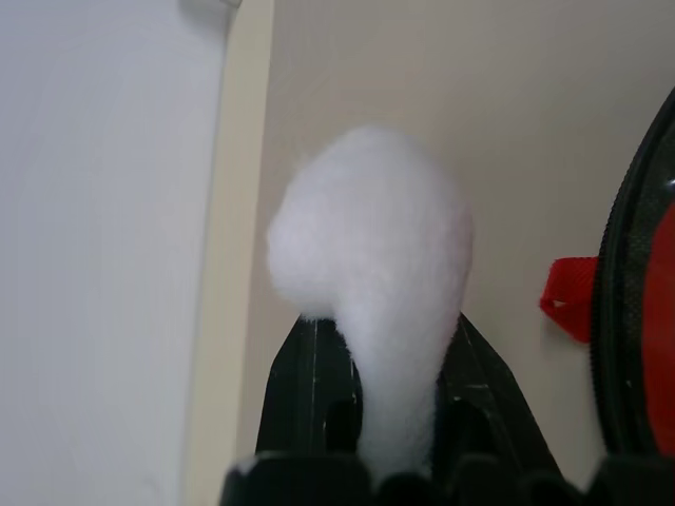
What's the camera's distance to the spot at pixel <345, 325>?
6.4 cm
Work out how far the spot at pixel <204, 135> is from the camera's viewpoint.
57.8 cm
does the spot at pixel <300, 271> sit further than 3 cm away from the lens
yes
In this picture, how far from the camera is the spot at pixel <631, 241>?
10.5 cm
How far from the camera would you say the spot at pixel <145, 275> is?
52.8 cm
At what distance from the camera does the spot at pixel <207, 119> appear?
58.1 cm
